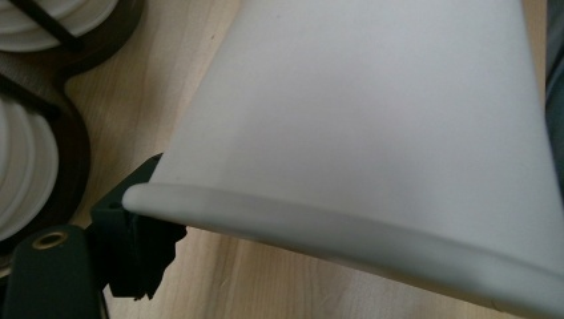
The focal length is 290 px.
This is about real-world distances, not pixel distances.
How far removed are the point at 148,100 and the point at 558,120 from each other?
0.851ft

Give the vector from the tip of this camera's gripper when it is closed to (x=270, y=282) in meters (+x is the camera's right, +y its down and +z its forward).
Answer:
(-0.016, 0.062, 0.039)

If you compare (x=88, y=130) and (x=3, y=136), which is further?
(x=88, y=130)

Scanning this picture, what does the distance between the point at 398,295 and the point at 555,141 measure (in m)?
0.147

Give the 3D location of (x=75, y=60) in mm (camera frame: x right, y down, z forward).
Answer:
(-107, -51, 148)

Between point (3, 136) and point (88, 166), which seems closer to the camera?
point (3, 136)

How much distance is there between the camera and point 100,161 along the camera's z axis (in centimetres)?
15.1

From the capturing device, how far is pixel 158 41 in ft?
0.545

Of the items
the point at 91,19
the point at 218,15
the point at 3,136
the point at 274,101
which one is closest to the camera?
the point at 274,101

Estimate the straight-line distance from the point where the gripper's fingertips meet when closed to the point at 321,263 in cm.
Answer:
7.0

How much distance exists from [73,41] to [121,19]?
0.089 ft

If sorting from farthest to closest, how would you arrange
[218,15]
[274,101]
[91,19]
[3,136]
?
[218,15] → [91,19] → [3,136] → [274,101]

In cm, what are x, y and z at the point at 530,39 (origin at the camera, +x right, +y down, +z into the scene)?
(17.1, -8.3, 19.8)

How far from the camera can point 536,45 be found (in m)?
0.199

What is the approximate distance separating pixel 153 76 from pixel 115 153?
0.048 metres

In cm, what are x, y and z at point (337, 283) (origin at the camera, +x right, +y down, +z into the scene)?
(2.9, 6.6, 15.4)

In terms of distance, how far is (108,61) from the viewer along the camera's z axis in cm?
16.0

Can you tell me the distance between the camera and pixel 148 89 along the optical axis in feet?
0.527

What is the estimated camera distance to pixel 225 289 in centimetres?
14.7

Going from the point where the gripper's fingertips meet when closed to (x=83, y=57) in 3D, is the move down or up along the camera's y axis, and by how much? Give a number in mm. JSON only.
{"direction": "up", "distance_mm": 55}

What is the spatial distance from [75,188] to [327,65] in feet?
0.444

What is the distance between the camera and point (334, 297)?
0.153m

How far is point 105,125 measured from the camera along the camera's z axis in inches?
6.07

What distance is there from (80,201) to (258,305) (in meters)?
0.105

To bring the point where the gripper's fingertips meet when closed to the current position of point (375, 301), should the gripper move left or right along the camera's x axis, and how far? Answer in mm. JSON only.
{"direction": "right", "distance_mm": 41}

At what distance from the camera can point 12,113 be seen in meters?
0.116
